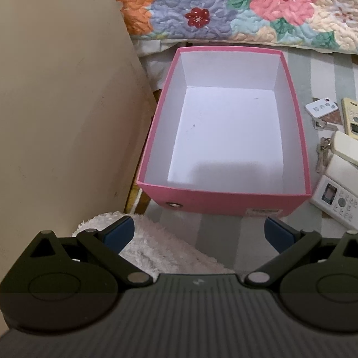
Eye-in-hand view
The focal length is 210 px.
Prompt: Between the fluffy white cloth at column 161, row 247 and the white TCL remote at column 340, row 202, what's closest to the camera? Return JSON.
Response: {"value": "fluffy white cloth"}

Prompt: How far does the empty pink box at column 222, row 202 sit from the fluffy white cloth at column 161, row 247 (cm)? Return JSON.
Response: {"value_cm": 9.0}

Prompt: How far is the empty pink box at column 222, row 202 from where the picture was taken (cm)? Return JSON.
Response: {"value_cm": 23.8}

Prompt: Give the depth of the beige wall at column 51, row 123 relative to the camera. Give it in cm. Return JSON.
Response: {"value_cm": 17.6}

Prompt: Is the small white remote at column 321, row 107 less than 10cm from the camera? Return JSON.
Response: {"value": false}

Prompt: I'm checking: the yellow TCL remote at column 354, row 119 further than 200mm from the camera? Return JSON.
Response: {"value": true}

